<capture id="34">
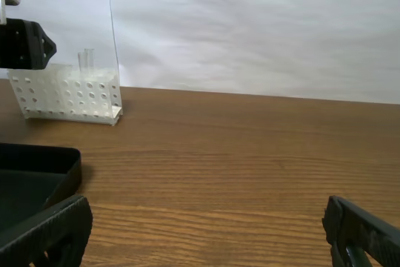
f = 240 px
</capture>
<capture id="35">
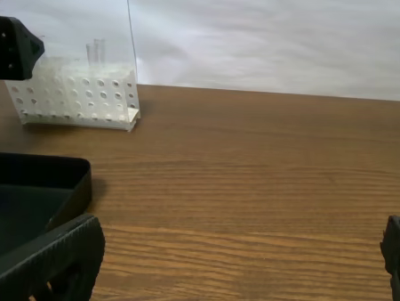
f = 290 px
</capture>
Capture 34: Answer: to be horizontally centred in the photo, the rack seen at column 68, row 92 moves right.
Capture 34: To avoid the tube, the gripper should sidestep right.
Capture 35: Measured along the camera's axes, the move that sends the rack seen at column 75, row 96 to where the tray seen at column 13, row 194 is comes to 0.3 inches left, 5.1 inches down and 4.5 inches back.
